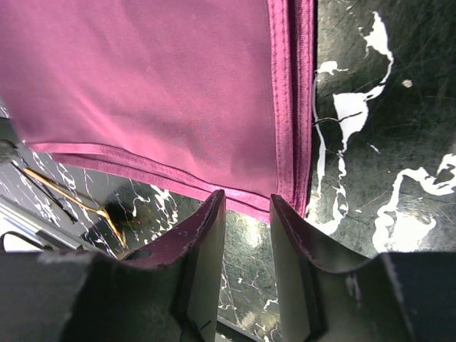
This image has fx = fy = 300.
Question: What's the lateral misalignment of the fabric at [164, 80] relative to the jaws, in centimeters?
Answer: left by 4 centimeters

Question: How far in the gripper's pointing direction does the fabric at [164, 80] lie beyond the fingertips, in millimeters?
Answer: 52 millimeters

